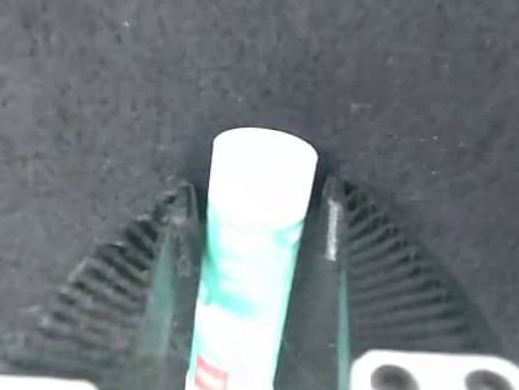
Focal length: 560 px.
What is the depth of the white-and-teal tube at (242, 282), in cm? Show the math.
True span ≈ 2.0 cm
Endpoints: (201, 277), (290, 288)
Span in the image = √((290 - 201)² + (288 - 277)²) = 90 px
Depth = focal length × true span / span in the image = 560 × 2.0 / 90 = 12.4 cm
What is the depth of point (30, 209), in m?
0.126
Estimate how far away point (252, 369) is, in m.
0.129
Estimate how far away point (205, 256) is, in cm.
12.3
